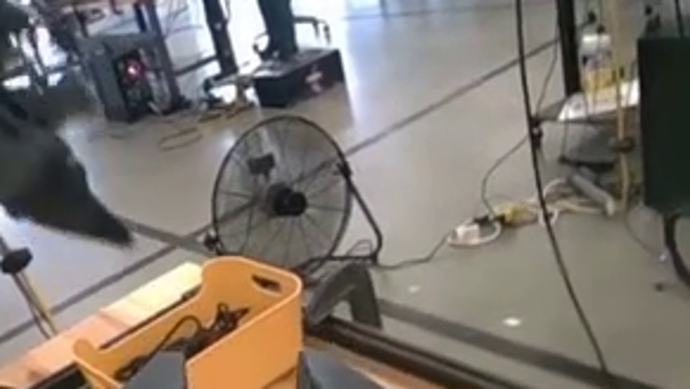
distance camera the spot at (72, 110)
0.65 m
Looking at this photo, what's the depth of the spot at (292, 212)?
2.56 m
Has the spot at (385, 124) got more than 1.7 m of space between it and the camera? Yes or no?
Yes
Is the spot at (520, 179) less than 2 m from the camera? Yes or no?
No
Check if the spot at (558, 295) is closer to camera than the spot at (22, 281). Yes or no?
No
So is the spot at (266, 179) further from the camera than 2 m, would you say? Yes or no?
Yes
How far apart are the spot at (520, 179) and the spot at (72, 110) in real space, point to point?
2.65 m
Find the distance between the spot at (292, 212) and the spot at (385, 124).
1.58 m
